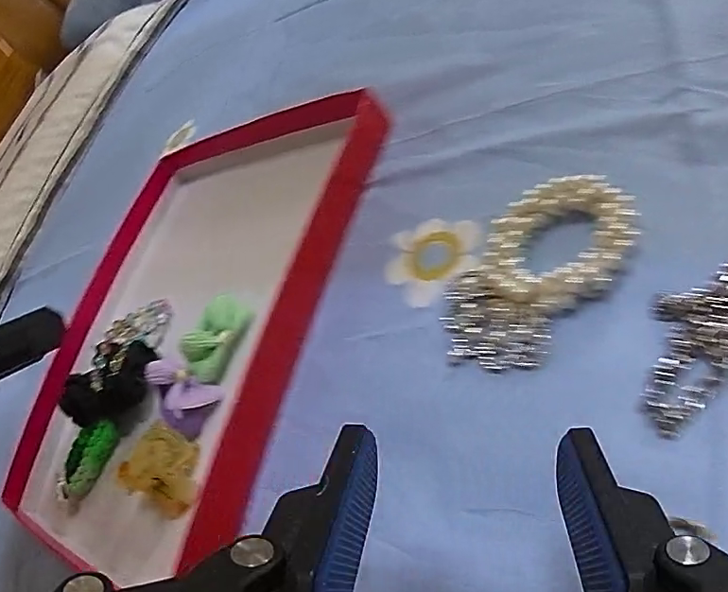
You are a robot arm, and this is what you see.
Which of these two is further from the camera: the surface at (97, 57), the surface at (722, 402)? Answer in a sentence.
The surface at (97, 57) is the farther one.
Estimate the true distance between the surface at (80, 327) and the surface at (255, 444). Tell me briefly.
Looks like 214 mm.
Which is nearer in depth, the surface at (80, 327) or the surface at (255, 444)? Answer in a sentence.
Pretty sure it's the surface at (255, 444).
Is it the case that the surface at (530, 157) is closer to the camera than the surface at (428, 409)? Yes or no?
No.
